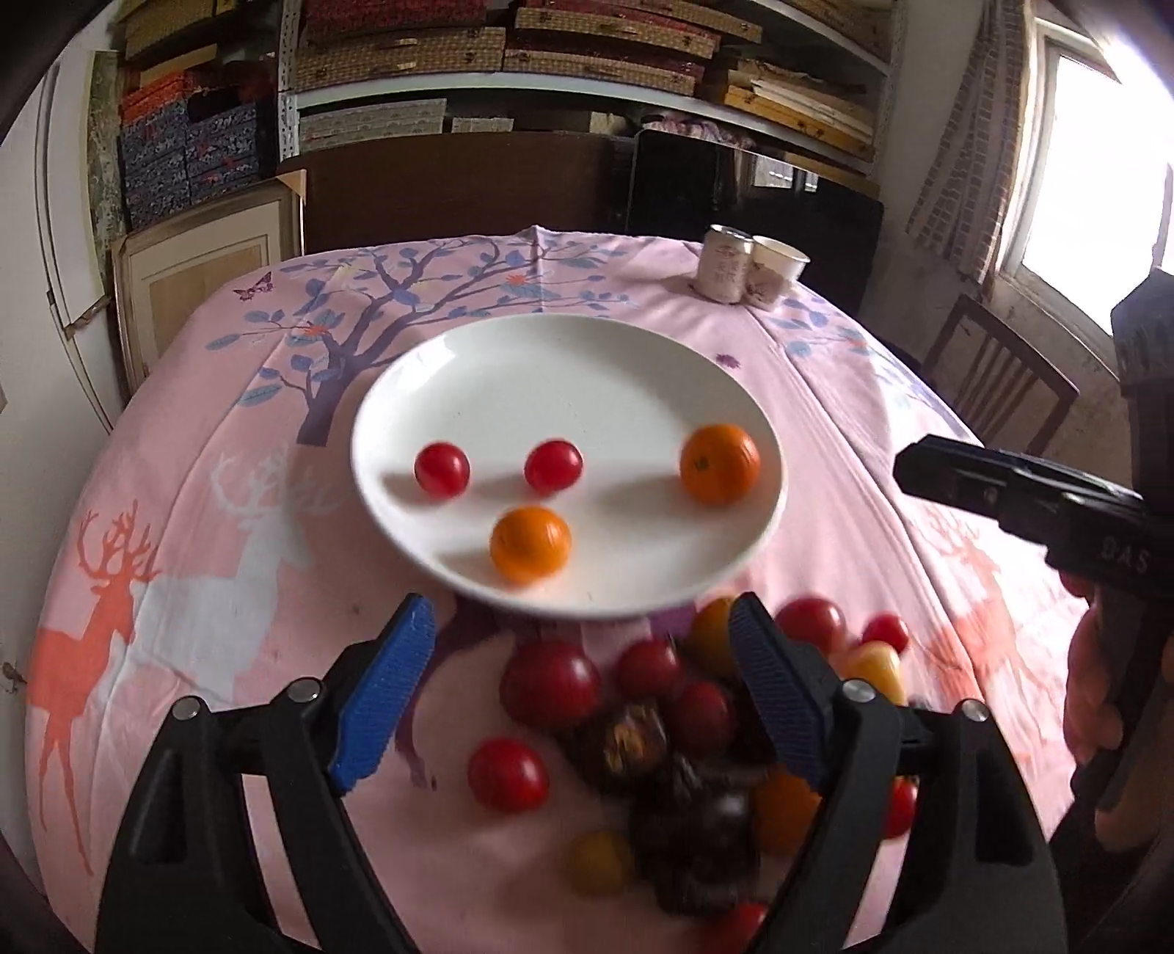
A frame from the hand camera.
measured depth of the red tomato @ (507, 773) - 14 cm
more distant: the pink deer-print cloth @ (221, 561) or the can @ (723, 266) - the can
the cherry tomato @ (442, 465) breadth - 3 cm
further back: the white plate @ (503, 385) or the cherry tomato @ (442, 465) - the white plate
